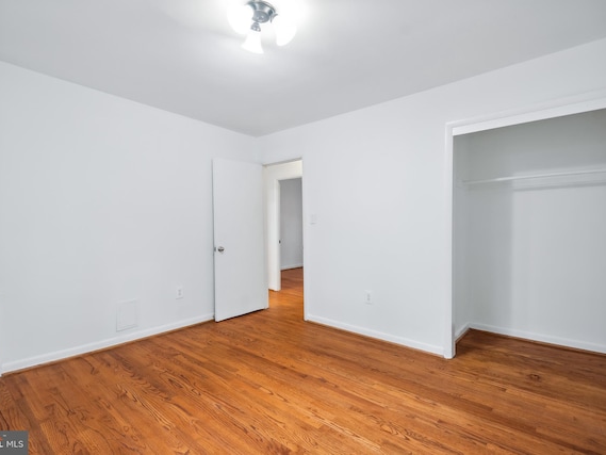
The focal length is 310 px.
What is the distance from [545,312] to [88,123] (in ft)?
15.7

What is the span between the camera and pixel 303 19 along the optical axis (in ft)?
6.18

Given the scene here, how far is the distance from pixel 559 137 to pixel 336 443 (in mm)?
3356

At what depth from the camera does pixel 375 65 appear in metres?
2.45

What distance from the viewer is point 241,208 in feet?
13.4

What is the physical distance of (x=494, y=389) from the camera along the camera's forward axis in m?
2.25

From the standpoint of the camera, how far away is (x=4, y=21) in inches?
73.3

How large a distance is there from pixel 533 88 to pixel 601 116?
101 centimetres

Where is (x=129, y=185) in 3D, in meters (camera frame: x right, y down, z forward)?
(-1.79, -0.43, 3.09)

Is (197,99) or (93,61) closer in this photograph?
(93,61)

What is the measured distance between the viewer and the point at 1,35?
200 cm

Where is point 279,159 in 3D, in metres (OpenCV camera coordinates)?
(-0.33, -0.93, 4.16)

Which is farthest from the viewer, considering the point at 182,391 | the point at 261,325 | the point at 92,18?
the point at 261,325

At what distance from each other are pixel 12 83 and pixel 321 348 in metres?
3.49

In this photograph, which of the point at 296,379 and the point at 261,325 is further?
the point at 261,325

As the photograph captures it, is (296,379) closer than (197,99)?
Yes

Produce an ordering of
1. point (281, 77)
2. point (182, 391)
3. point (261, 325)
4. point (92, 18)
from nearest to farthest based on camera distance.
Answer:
point (92, 18), point (182, 391), point (281, 77), point (261, 325)

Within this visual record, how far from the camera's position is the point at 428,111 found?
290cm

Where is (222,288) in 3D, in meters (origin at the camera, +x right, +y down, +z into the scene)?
(-1.03, 0.77, 3.84)

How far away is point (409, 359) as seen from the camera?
2762mm

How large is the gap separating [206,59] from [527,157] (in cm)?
319

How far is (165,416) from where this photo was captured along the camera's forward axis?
1.92 metres

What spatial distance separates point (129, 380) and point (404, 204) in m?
2.84
